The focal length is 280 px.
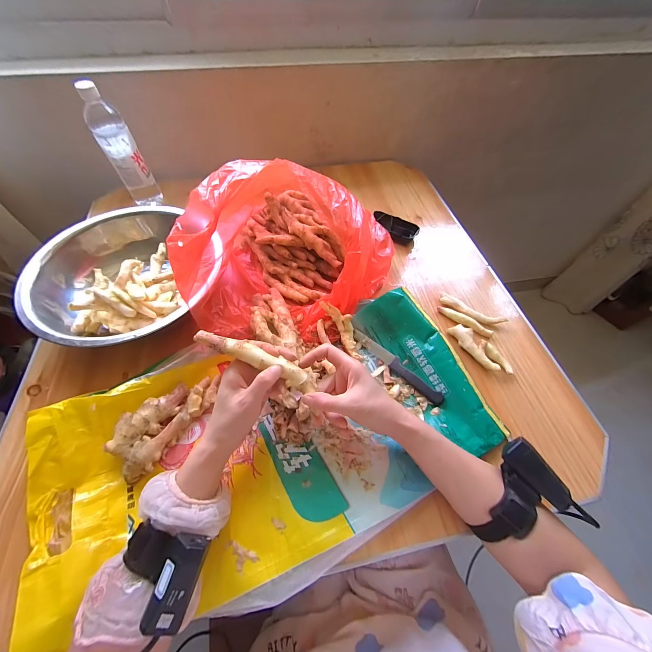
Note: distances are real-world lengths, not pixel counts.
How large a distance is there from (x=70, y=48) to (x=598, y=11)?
1.22m

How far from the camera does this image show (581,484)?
0.37 meters

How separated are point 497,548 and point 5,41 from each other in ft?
3.90

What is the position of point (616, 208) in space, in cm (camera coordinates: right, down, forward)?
(122.0, -49.5, 116.4)

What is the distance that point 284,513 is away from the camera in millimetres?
324

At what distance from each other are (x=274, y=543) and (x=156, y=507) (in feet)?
0.43

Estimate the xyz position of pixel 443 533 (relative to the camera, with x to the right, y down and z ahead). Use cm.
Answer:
(14.3, 25.2, 33.7)

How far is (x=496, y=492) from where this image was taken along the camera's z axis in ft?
1.00

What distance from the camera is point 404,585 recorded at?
400 mm

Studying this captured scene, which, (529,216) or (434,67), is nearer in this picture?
(434,67)

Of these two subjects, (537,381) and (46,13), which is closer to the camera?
(537,381)

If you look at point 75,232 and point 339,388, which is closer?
point 339,388

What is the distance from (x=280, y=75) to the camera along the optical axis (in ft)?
2.06

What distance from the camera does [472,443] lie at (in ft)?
1.24

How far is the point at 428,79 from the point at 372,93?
5.29 inches

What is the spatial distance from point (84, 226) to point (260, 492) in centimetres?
53.9

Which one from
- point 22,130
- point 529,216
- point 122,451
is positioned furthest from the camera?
point 529,216

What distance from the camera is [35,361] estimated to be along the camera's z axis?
1.452 feet

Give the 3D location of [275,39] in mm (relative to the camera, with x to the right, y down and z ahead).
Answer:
(-119, -671, 650)

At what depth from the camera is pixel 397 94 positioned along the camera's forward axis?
0.68m

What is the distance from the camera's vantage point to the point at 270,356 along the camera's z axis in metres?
0.34

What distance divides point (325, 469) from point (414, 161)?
0.91 metres

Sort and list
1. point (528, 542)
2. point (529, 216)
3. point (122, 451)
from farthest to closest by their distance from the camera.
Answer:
1. point (529, 216)
2. point (122, 451)
3. point (528, 542)
